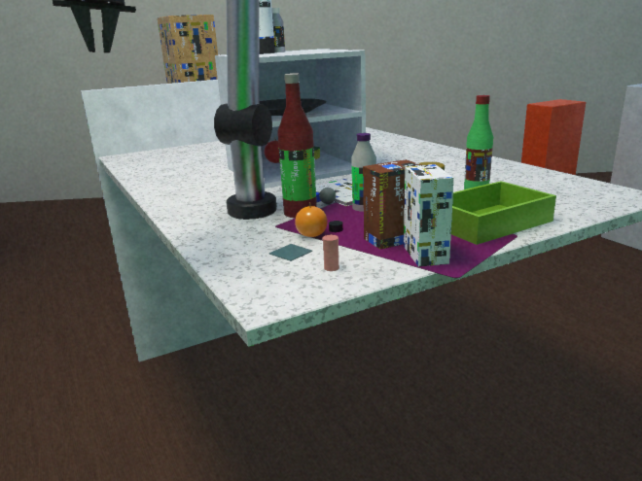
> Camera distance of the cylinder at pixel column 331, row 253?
It's 0.91 m away.
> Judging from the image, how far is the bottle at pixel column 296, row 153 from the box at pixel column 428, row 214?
Around 0.37 m, point to point.
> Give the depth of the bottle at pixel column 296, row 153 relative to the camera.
Roughly 1.14 m from the viewpoint.
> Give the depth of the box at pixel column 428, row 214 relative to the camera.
0.89 m.
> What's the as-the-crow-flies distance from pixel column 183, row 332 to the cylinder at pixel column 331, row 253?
roughly 1.55 m
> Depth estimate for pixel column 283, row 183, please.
1.18 m.
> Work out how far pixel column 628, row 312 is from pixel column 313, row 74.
roughly 1.81 m
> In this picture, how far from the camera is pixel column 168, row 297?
2.21 m.
